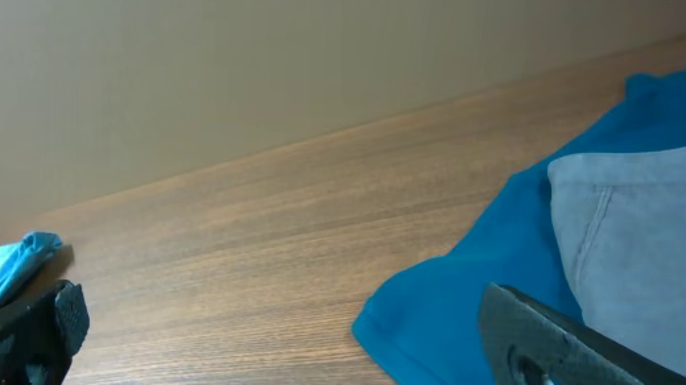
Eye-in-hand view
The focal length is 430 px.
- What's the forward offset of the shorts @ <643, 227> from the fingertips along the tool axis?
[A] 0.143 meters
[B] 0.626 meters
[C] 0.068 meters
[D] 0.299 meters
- A
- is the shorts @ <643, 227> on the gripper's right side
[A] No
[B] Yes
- B
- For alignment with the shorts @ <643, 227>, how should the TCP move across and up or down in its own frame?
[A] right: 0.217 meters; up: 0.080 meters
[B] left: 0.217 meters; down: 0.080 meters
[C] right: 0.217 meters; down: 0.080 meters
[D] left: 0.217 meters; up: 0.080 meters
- C
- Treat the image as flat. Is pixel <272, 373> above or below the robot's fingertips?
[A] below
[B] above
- A
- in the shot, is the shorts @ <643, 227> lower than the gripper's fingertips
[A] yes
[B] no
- B
